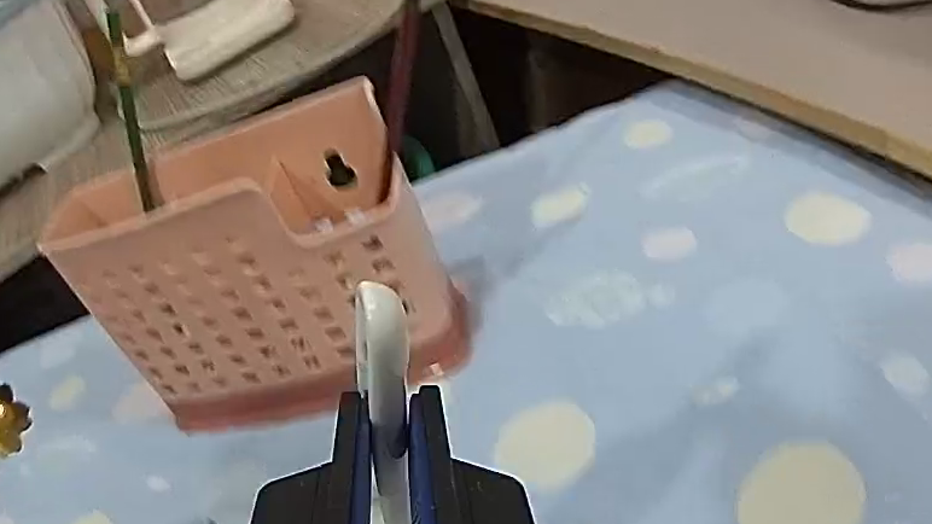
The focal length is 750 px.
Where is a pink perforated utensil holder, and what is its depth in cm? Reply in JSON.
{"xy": [225, 293], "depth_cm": 36.5}
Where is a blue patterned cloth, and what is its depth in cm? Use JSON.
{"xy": [761, 365], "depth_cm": 30.7}
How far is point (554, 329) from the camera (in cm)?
38.2
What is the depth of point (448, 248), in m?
0.475
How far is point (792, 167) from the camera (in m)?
0.401
